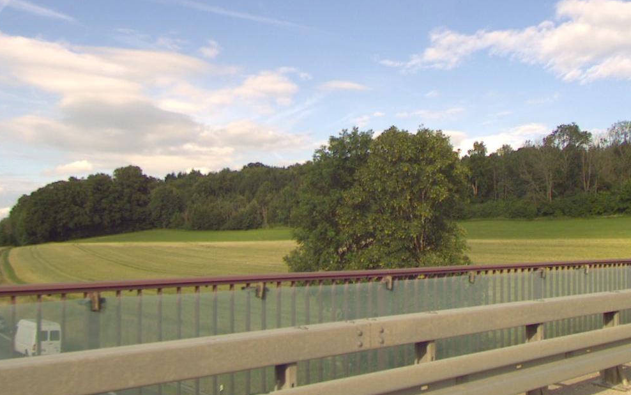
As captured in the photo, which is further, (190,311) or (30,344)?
(190,311)

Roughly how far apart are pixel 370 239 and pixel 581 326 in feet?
105

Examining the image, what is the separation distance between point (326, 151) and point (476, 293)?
105 ft

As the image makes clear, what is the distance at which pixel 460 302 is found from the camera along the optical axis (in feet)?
18.7

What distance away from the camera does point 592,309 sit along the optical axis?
5.30 metres

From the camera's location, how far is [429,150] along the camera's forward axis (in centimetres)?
3276

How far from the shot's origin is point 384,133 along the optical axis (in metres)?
35.9

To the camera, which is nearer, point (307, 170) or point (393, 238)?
point (393, 238)

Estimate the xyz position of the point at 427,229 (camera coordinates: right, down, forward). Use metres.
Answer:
(6.00, 1.63, 33.99)

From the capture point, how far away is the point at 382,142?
34.2 meters

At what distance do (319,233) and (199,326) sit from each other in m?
24.7

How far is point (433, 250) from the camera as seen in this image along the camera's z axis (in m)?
36.7

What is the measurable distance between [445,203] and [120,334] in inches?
1010

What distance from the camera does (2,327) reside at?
54.4m

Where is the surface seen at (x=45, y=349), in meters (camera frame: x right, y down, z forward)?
(-17.55, 9.52, 40.44)

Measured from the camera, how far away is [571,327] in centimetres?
700

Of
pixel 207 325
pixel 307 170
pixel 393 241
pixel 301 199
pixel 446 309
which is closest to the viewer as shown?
pixel 446 309

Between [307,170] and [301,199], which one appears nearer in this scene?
[301,199]

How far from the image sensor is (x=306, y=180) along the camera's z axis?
37879 millimetres

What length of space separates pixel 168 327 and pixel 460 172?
27832 millimetres

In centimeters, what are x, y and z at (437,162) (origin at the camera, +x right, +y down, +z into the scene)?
(609, -167, 3194)

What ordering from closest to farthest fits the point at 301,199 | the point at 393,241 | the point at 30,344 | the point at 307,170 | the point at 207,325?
the point at 393,241 < the point at 301,199 < the point at 307,170 < the point at 30,344 < the point at 207,325

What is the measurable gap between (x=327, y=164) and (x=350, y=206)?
2.51 metres
